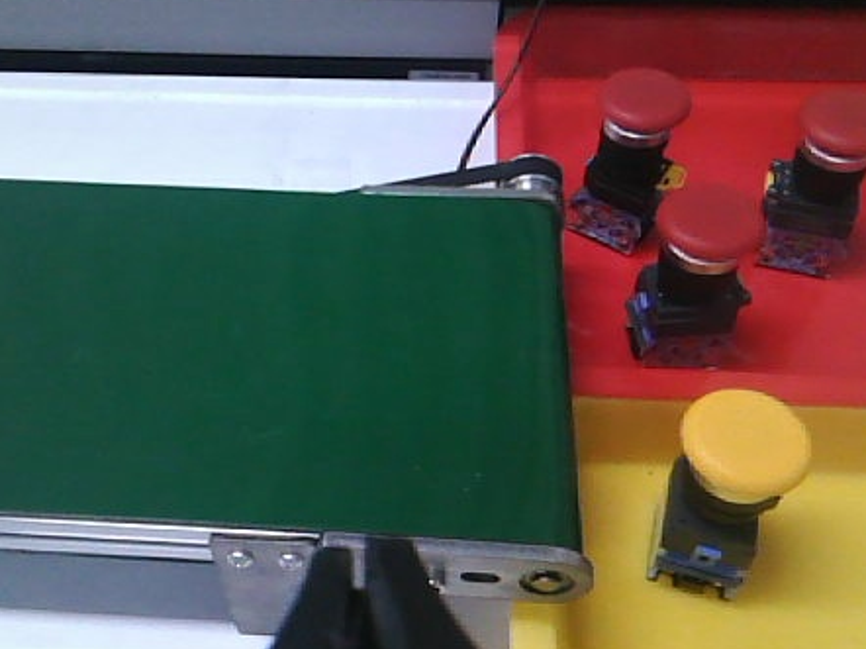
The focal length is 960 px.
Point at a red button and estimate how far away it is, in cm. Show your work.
Pixel: (641, 99)
Endpoints: (600, 101), (690, 101)
Size in pixels = 690 - 600 = 90 px
Actual size ≈ 3.6 cm
Depth = focal length × actual size / size in pixels = 960 × 3.6 / 90 = 38.4 cm
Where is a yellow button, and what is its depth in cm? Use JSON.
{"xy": [745, 442], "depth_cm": 29.2}
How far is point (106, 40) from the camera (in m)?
0.551
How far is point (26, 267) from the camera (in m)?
0.360
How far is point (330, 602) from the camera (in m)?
0.095
